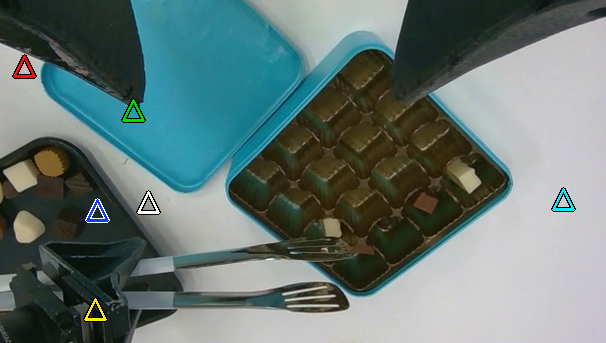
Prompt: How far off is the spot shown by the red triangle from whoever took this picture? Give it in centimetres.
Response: About 36.9cm

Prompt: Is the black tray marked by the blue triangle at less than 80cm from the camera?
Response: Yes

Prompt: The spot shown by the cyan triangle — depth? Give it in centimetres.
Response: About 44.3cm

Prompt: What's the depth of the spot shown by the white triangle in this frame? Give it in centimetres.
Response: About 43.7cm

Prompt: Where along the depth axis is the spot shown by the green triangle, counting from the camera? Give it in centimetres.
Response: About 38.8cm

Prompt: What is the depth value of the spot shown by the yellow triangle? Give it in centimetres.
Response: About 22.7cm

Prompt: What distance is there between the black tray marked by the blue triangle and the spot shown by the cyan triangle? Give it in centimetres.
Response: About 47.4cm

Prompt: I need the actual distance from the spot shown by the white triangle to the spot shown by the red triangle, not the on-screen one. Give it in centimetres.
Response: About 17.5cm

